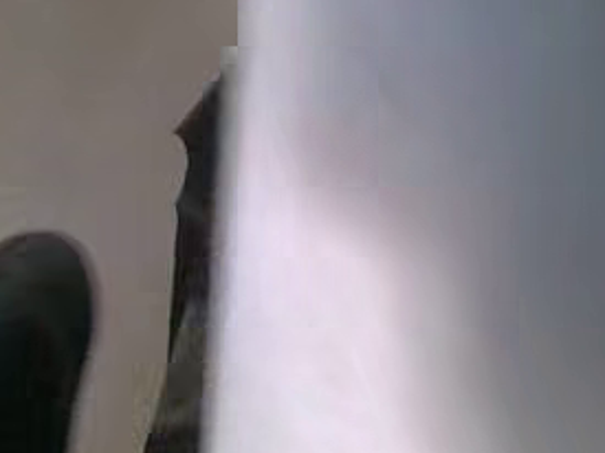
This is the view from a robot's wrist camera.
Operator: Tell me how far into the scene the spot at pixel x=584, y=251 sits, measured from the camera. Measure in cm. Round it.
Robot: 7 centimetres, roughly.
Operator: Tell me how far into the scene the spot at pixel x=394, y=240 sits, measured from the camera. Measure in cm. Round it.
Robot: 8 centimetres, roughly.
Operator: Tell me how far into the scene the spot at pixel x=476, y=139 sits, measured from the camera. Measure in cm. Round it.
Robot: 7 centimetres, roughly.
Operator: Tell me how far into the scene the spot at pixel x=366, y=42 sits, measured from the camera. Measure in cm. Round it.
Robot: 8 centimetres, roughly.
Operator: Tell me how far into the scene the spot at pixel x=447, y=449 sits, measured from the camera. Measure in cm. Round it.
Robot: 8 centimetres, roughly.
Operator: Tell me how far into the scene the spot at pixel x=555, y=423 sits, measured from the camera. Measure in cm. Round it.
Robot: 7 centimetres, roughly.
